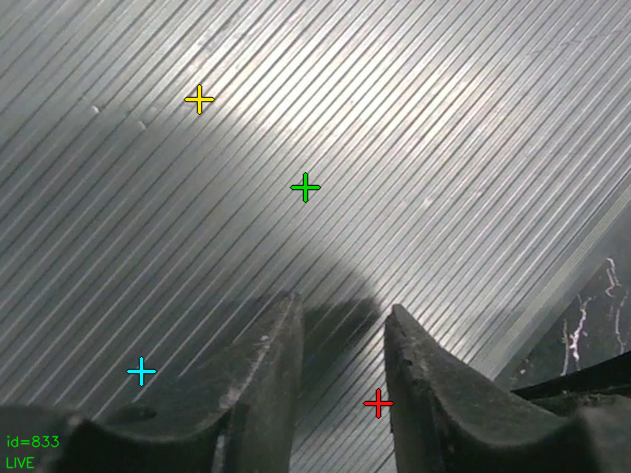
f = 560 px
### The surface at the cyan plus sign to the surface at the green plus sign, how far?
Approximately 64 mm

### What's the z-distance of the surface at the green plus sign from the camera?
Approximately 147 mm

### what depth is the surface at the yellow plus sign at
Approximately 139 mm

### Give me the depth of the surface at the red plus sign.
Approximately 160 mm

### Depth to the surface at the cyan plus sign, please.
Approximately 144 mm

